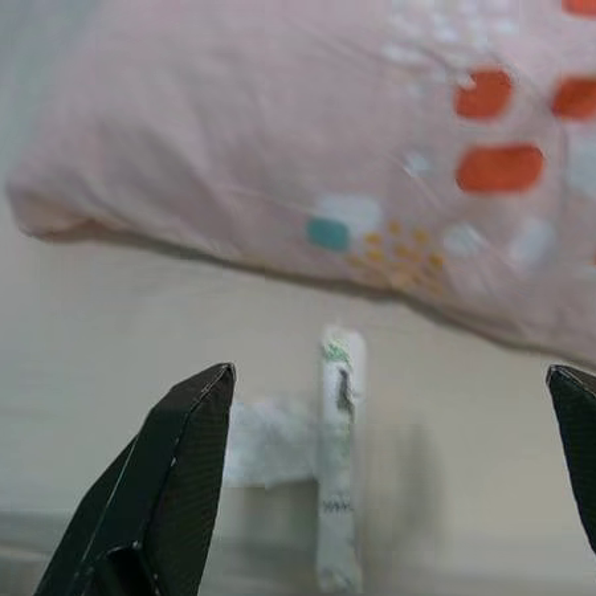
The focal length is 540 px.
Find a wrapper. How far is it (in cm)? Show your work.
Location: (338, 476)
Endpoints: (338, 591), (343, 328)
Size in the image = sqrt((343 - 338)^2 + (591 - 328)^2) = 263 px
Real size ≈ 15.1 cm
Distance from the camera = focal length * real size / size in the image = 540 * 15.1 / 263 = 31.0 cm
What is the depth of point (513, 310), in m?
0.283
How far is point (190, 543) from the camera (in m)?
0.082
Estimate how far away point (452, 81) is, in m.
0.244
